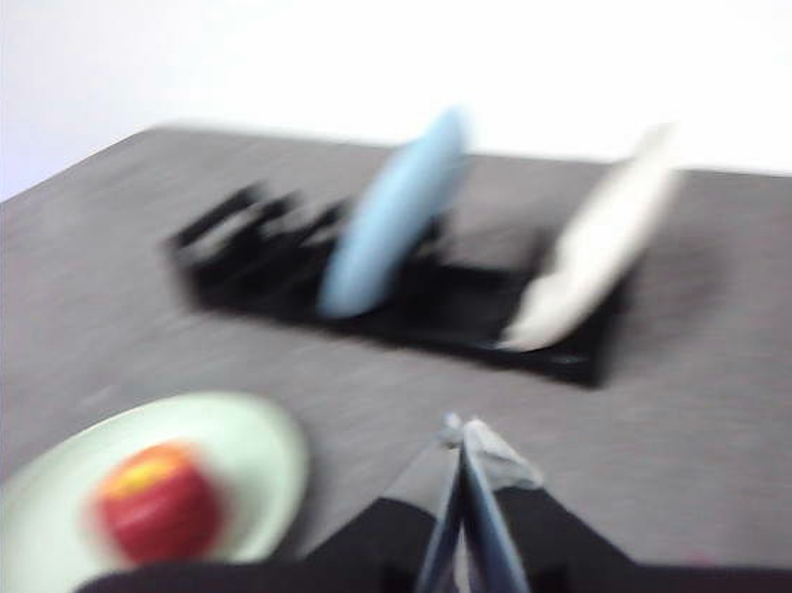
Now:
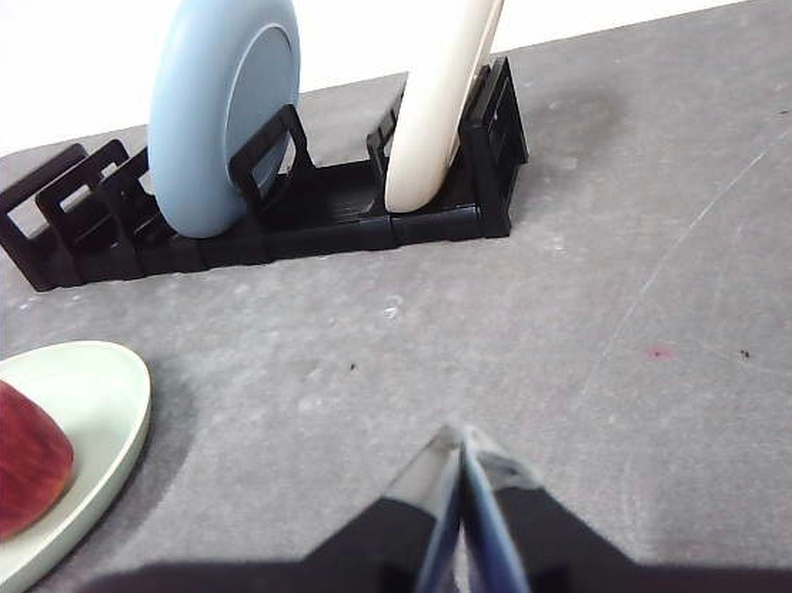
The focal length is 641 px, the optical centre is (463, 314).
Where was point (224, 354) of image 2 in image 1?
[351, 437]
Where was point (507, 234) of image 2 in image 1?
[600, 387]
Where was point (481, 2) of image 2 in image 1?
[635, 231]
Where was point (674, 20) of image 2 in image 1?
[789, 182]
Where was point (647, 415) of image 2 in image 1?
out of view
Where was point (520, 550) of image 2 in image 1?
on the gripper
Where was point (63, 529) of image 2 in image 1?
hidden
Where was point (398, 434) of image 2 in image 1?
hidden
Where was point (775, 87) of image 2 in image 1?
out of view
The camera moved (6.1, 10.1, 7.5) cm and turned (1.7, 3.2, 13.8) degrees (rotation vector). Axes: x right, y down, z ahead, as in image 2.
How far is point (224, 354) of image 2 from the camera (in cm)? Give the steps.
Match in image 1: (351, 437)
Lens distortion: small
Corrected for the turn = (351, 437) rotated by (-1.7, -3.2, -13.8) degrees = (349, 486)
Parallax in y = 486 − 354 = 132 px
Pixels from centre = 486 − 314 = 172 px
Depth = (focal length × move down − pixels from centre × move ahead) / parallax = (641 × 10.1 − 172 × 7.5) / 132 = (6474.1 − 1290) / 132 = 5184.1 / 132 = 39.3 cm
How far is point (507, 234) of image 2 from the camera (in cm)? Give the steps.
Match in image 1: (600, 387)
Lens distortion: small
Corrected for the turn = (600, 387) rotated by (-1.7, -3.2, -13.8) degrees = (579, 375)
Parallax in y = 375 − 234 = 141 px
Pixels from centre = 375 − 314 = 61 px
Depth = (focal length × move down − pixels from centre × move ahead) / parallax = (641 × 10.1 − 61 × 7.5) / 141 = (6474.1 − 457.5) / 141 = 6016.6 / 141 = 42.7 cm
